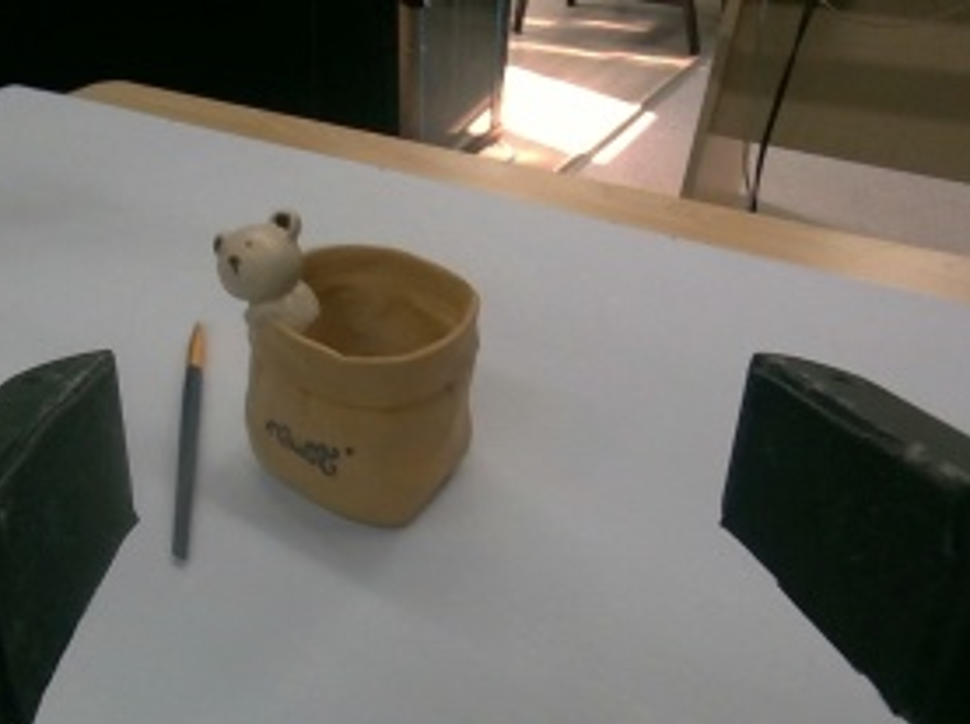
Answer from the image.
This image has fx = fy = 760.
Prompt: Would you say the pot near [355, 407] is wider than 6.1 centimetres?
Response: yes

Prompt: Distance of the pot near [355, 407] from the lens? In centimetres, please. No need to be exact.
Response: 24

